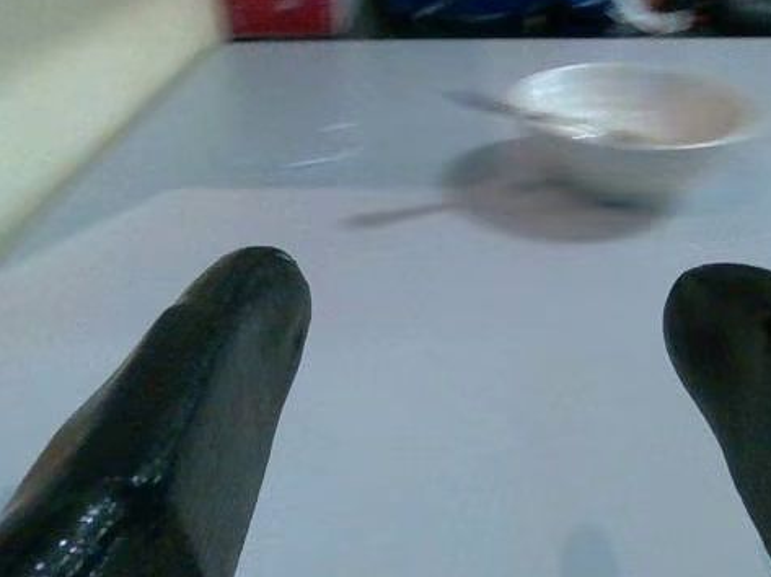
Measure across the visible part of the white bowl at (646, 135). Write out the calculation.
True size ≈ 12.9 cm
Opposite edges: (526, 117), (727, 147)
Size in pixels = sqrt((727 - 526)^2 + (147 - 117)^2) = 203 px
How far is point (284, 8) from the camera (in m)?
0.84
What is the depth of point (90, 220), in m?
0.42
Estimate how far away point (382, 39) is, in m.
0.88
